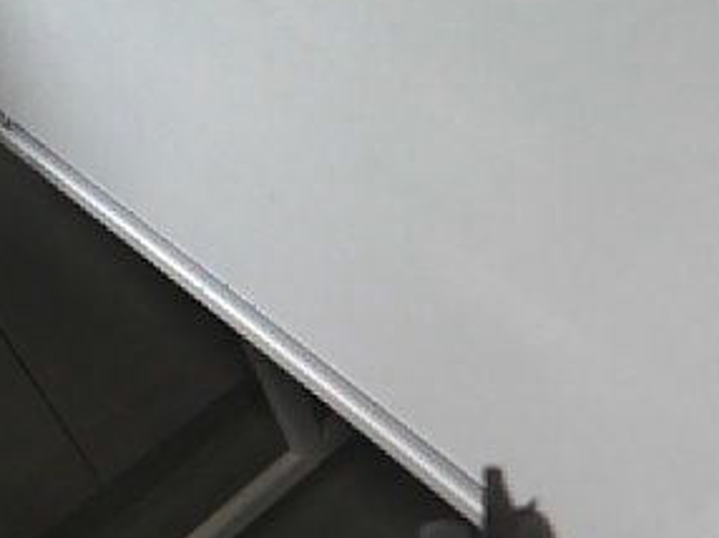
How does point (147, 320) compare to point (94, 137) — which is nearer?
point (94, 137)

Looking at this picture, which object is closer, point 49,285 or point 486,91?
point 486,91

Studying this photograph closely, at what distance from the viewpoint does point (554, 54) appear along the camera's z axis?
1.471ft

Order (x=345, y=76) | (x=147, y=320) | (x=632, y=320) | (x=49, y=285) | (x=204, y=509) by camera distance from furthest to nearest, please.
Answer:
(x=204, y=509) > (x=147, y=320) > (x=49, y=285) > (x=345, y=76) > (x=632, y=320)

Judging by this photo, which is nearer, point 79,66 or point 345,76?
point 345,76

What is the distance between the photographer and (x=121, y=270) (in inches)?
46.27

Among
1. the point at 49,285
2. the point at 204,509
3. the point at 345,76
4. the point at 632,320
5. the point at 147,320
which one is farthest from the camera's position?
the point at 204,509

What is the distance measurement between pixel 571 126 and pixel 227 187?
21.7 cm

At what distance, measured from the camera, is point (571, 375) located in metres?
0.467

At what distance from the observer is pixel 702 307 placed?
41.6 centimetres

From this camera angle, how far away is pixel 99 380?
123.6 cm

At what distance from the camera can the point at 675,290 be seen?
1.390 ft

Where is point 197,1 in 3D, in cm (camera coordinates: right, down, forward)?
(-7.7, -12.8, 60.2)

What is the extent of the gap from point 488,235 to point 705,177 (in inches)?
4.10

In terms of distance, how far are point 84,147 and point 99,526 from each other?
2.573 feet

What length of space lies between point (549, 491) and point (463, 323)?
0.250 feet

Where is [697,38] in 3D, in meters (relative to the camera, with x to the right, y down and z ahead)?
(0.111, -0.076, 0.401)

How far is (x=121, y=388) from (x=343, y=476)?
0.946ft

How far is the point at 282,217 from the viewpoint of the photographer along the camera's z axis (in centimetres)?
58.4

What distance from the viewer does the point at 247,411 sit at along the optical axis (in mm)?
1441

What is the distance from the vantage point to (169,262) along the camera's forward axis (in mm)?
653

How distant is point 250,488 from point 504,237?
0.934 meters

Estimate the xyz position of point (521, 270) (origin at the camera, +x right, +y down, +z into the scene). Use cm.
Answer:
(6.3, 0.0, 47.6)
